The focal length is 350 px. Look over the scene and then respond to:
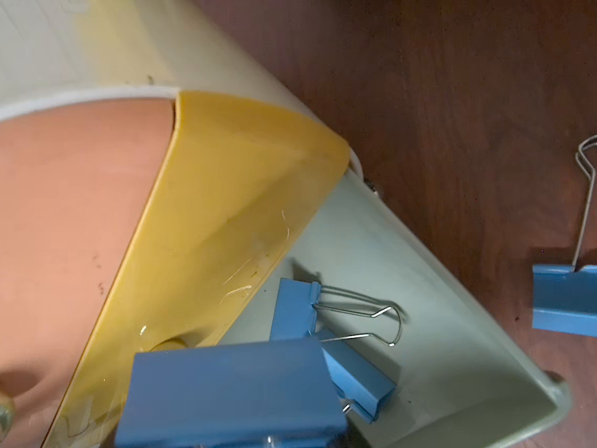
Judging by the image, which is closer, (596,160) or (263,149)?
(263,149)

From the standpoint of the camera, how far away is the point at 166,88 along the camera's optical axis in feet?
0.252

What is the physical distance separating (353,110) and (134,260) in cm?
19.2

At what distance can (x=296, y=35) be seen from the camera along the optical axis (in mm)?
277

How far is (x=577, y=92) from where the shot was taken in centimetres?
18.8

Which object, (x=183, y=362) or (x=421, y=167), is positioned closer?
(x=183, y=362)

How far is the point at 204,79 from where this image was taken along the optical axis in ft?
0.289

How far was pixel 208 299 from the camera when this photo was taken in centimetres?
14.8

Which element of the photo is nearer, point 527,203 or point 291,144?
point 291,144

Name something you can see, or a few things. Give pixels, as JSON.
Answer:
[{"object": "grey drawer", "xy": [455, 311]}, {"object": "blue clip", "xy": [228, 392]}]

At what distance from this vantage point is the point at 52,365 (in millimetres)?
107

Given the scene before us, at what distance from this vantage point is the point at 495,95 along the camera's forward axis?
206mm

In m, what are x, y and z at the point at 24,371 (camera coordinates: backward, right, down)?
(-0.101, -0.090, 0.045)

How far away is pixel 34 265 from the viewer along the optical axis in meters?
0.078

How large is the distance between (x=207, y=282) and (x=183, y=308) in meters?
0.015

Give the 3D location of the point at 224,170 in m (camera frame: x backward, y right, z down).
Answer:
(-0.099, -0.022, -0.014)

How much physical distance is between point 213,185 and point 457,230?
0.160m

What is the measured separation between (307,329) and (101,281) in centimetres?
16.1
